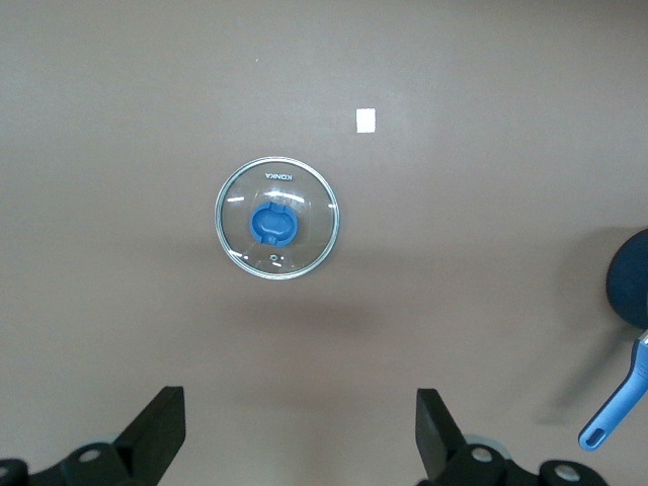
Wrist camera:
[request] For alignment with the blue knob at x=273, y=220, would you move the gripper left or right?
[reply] Left, that's it.
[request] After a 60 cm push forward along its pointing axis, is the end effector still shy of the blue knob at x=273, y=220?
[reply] no
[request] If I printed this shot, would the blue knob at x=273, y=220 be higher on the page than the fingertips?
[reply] Yes.
